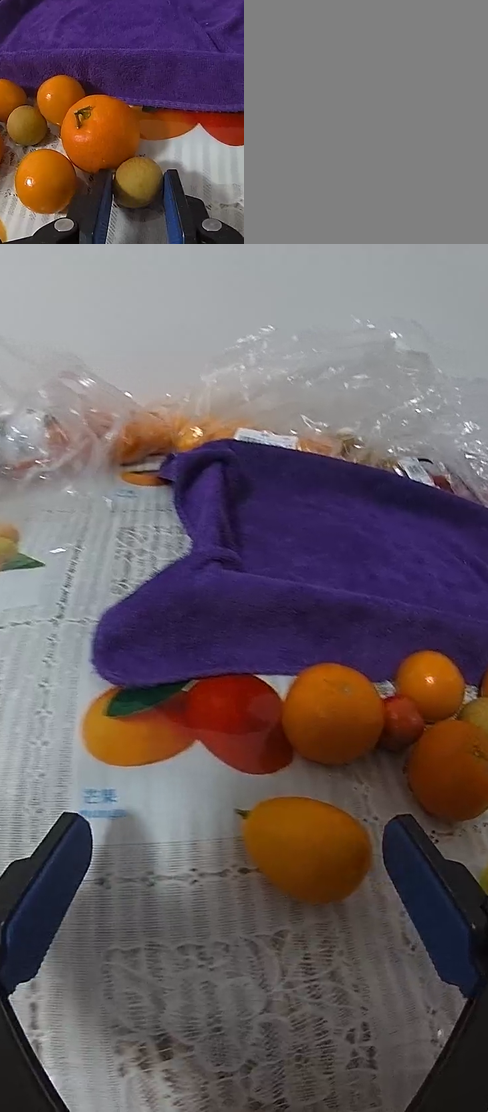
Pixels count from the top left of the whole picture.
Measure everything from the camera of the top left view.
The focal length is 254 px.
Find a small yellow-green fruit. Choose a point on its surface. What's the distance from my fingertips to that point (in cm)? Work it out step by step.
Where the fingertips would meet: at (138, 182), depth ≈ 12.9 cm
Small yellow-green fruit: at (138, 181), depth ≈ 11.4 cm
Forward = object depth - fingertip depth = 11.4 - 12.9 = -1.5 cm
Right of the fingertips ≈ -0.1 cm
Down from the fingertips ≈ -0.5 cm
Total distance = sqrt(forward^2 + right^2 + down^2) = sqrt((-1.5)^2 + (-0.1)^2 + (-0.5)^2) = 1.6 cm
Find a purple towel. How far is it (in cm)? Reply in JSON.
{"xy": [153, 38], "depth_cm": 20.6}
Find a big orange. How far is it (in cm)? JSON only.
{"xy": [100, 132], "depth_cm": 12.0}
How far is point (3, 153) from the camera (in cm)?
15.8
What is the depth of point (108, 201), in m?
0.10
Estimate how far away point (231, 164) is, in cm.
12.9
